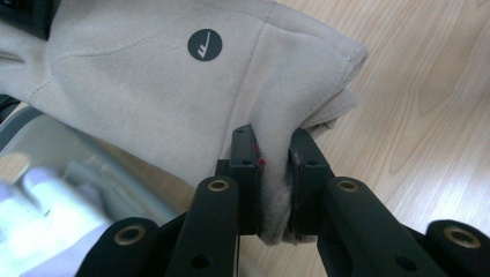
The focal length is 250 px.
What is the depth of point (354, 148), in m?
0.213
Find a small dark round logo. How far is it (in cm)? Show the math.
Location: (205, 44)
Endpoints: (187, 45), (221, 45)
Size in pixels = 221 − 187 = 34 px
Physical size ≈ 1.8 cm
Distance = focal length × physical size ÷ size in pixels = 250 × 1.8 ÷ 34 = 13.2 cm
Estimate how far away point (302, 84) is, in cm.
9.8
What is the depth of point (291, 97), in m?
0.097
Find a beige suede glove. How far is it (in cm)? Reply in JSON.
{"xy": [157, 72], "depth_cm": 12.8}
